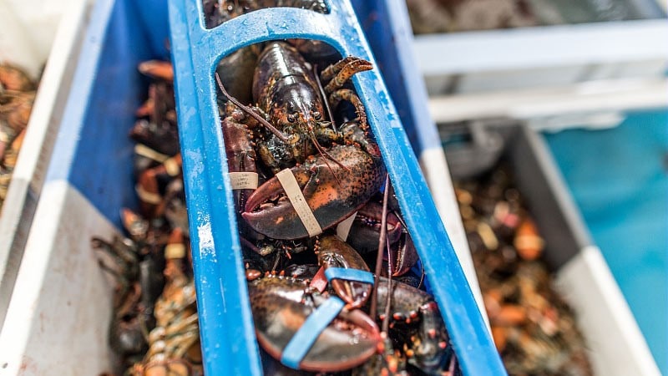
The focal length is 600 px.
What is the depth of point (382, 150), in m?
0.519
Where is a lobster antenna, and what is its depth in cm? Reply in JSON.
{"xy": [381, 249], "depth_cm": 47.7}
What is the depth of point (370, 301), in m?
0.471
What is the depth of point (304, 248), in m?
0.528
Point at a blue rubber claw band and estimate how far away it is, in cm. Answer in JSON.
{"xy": [311, 332], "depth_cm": 43.4}
